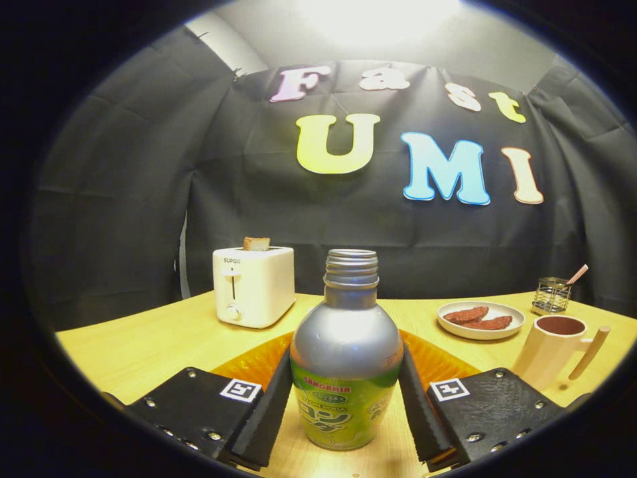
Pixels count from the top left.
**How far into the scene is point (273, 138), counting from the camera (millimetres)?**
748

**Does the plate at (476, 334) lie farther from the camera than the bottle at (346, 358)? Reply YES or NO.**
YES

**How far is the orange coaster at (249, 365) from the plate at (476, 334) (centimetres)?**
35.5

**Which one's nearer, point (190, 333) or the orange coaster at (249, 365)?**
orange coaster at (249, 365)

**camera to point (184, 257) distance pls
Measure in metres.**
0.800

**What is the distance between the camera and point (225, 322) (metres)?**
0.379

